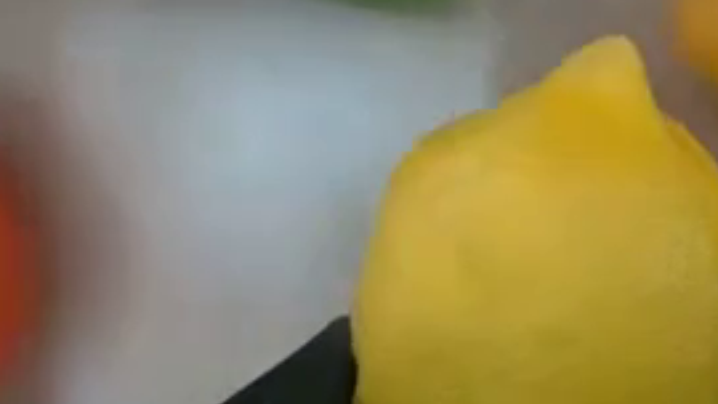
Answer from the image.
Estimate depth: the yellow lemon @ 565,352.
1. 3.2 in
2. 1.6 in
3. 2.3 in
1.
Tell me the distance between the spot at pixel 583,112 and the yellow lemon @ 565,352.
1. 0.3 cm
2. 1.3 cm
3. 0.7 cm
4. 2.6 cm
4.
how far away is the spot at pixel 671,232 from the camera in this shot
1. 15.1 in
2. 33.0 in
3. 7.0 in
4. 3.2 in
4.
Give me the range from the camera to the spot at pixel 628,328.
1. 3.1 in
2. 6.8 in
1.
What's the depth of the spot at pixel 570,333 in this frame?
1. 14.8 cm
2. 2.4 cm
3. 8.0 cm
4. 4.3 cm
3.
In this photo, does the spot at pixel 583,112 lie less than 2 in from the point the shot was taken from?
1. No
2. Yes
1.
